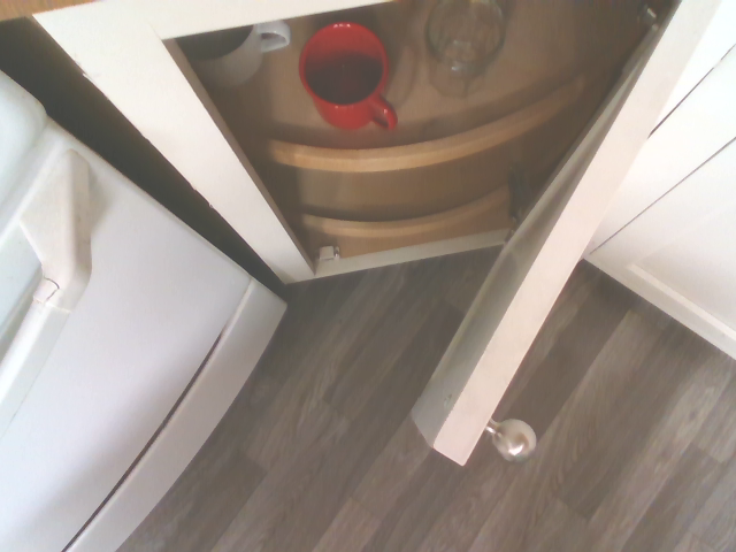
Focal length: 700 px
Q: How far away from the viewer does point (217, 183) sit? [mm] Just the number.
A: 620
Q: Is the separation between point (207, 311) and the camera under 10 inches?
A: no
